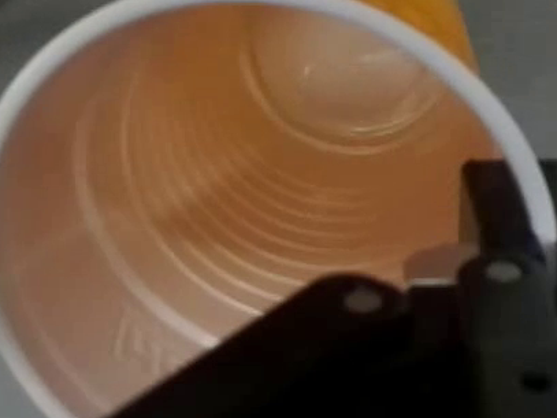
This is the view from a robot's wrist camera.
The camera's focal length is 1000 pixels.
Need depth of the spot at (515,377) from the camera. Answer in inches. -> ~3.8 in
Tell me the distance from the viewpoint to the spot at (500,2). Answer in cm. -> ~27.6 cm
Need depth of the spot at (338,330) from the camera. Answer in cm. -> ~11.6 cm
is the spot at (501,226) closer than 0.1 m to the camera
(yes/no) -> no
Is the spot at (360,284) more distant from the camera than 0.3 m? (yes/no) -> no
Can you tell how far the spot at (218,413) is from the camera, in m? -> ~0.104 m
